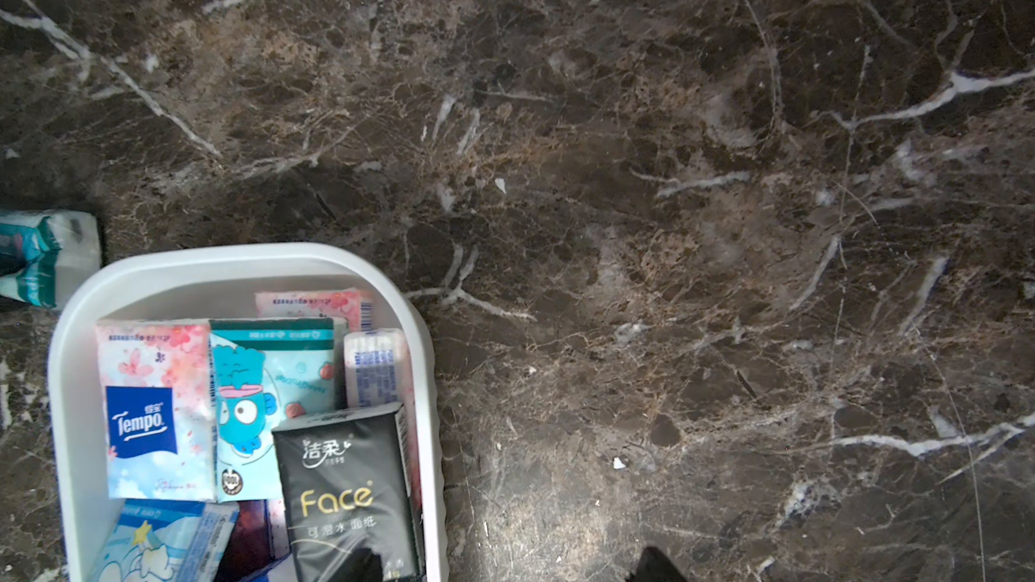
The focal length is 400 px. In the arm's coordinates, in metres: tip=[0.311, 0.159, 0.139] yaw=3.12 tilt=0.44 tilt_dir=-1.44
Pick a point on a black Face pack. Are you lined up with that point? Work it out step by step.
Black Face pack: at (344, 493)
Where the gripper would land: (519, 424)
Gap right in the picture ≈ -0.063 m
Gap up in the picture ≈ -0.007 m
Picture right, in the arm's axes = (cos(yaw), sin(yaw)) = (cos(3.12), sin(3.12)) = (-1.000, 0.022)
Picture up, in the arm's axes = (-sin(yaw), cos(yaw)) = (-0.022, -1.000)
Move = gap right × picture right + gap up × picture up = -0.063 × (-1.000, 0.022) + (-0.007) × (-0.022, -1.000) = (0.063, 0.006) m
Target = tip + move = (0.311, 0.159) + (0.063, 0.006) = (0.374, 0.165) m
Length of the move = √(0.063² + 0.006²) = 0.063 m
Lined up (within 0.02 m)? 0.063 ≥ 0.02, so no
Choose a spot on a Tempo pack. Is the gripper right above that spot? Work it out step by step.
Tempo pack: at (152, 407)
Where the gripper would land: (519, 424)
Gap right in the picture ≈ -0.154 m
Gap up in the picture ≈ 0.019 m
Picture right, in the arm's axes = (cos(yaw), sin(yaw)) = (cos(3.12), sin(3.12)) = (-1.000, 0.022)
Picture up, in the arm's axes = (-sin(yaw), cos(yaw)) = (-0.022, -1.000)
Move = gap right × picture right + gap up × picture up = -0.154 × (-1.000, 0.022) + 0.019 × (-0.022, -1.000) = (0.154, -0.022) m
Target = tip + move = (0.311, 0.159) + (0.154, -0.022) = (0.465, 0.137) m
Length of the move = √(0.154² + (-0.022)²) = 0.156 m
Lined up (within 0.02 m)? 0.156 ≥ 0.02, so no
